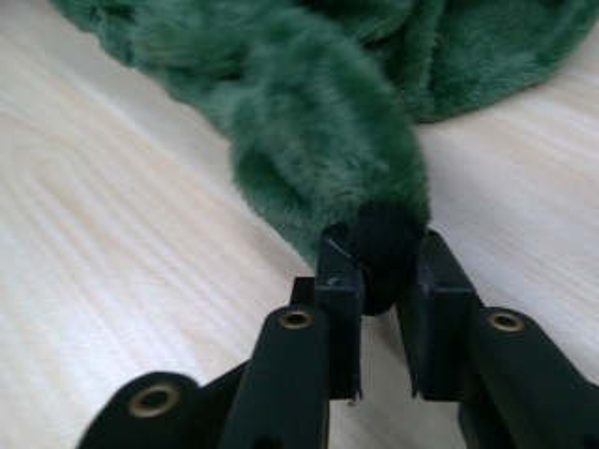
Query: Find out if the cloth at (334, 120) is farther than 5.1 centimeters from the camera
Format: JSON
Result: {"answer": true}
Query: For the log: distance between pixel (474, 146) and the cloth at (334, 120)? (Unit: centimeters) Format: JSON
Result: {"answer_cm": 7}
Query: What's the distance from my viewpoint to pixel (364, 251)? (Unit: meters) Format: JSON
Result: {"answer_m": 0.08}
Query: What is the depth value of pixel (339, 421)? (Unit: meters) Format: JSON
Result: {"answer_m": 0.11}
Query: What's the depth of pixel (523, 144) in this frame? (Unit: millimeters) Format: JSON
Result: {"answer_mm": 132}
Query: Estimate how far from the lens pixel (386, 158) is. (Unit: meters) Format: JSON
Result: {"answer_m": 0.08}
